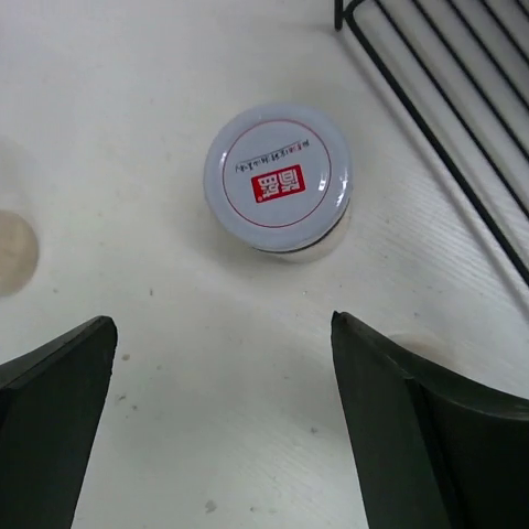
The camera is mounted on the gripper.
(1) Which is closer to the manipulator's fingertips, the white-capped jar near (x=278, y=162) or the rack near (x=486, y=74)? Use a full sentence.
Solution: Of the white-capped jar near (x=278, y=162) and the rack, the one closer to the gripper's fingertips is the white-capped jar.
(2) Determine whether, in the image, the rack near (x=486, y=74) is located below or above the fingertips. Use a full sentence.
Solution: In the image, the rack near (x=486, y=74) is above the fingertips.
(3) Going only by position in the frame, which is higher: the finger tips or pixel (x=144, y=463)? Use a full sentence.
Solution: In the frame, the finger tips appear higher than pixel (x=144, y=463).
